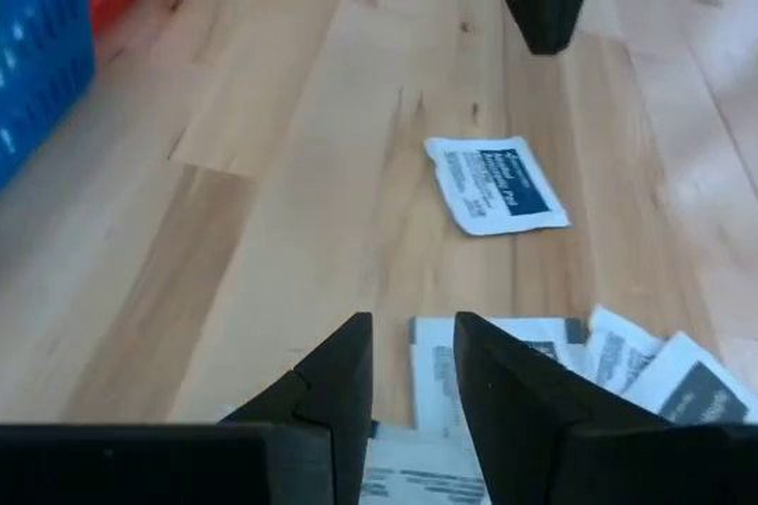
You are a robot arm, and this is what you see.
In the end effector's frame, what displacement reaches the blue bin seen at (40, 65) in cm? Reply in plain English.
Answer: 12.6 cm left, 6.5 cm up and 7.2 cm forward in the hand's frame.
In the end effector's frame, what displacement reaches the white packet seen at (501, 198) in cm? Reply in plain English.
Answer: 4.2 cm right, 1.4 cm up and 9.0 cm forward in the hand's frame.
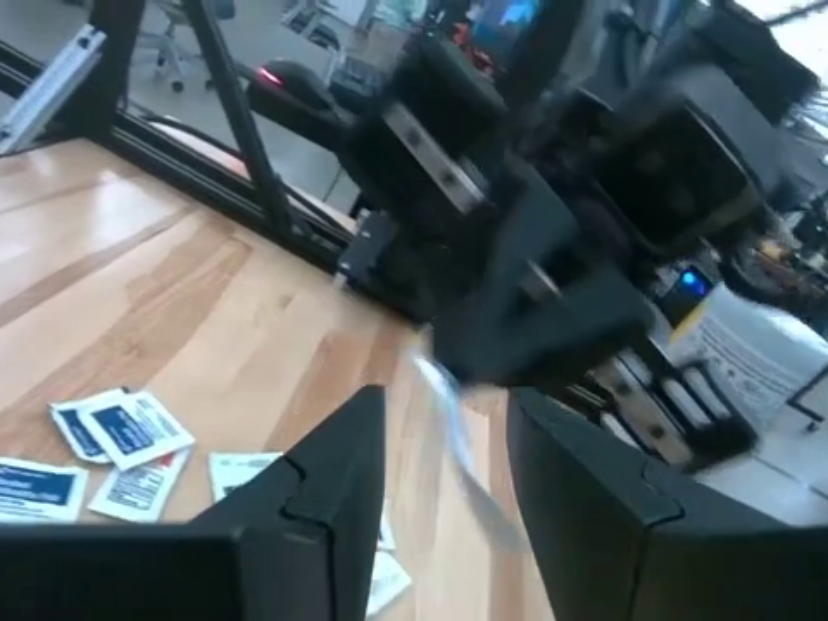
In the end effector's frame, what displacement reaches the small white packet seen at (16, 492) in cm? Reply in plain English.
Answer: 19.5 cm left, 12.2 cm down and 12.7 cm forward in the hand's frame.
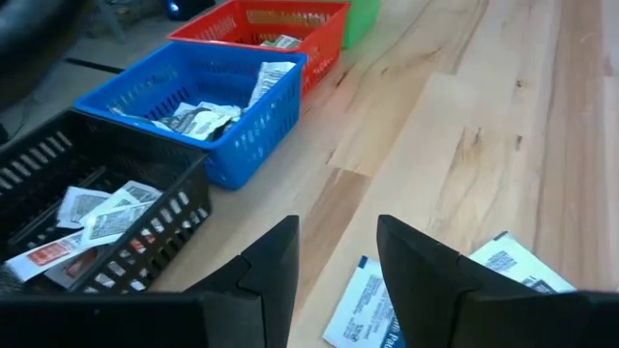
In the end effector's frame, what displacement reaches the blue bin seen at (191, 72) in cm? Reply in plain English.
Answer: 13.1 cm left, 4.7 cm up and 23.2 cm forward in the hand's frame.
